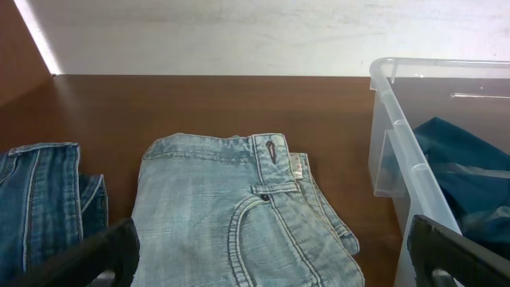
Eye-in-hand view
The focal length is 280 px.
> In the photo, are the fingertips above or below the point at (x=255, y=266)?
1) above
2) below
1
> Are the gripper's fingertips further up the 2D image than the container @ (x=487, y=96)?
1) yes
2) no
2
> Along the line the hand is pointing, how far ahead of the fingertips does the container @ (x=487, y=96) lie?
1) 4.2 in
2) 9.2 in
2
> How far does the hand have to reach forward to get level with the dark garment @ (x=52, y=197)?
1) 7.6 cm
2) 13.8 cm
2
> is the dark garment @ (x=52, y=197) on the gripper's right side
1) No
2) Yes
1
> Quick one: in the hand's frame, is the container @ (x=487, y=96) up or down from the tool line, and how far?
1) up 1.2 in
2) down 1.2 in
2
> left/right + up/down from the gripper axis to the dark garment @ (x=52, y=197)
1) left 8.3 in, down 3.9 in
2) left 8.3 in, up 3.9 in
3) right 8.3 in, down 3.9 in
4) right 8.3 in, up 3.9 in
1
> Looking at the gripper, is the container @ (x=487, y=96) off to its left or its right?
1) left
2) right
2
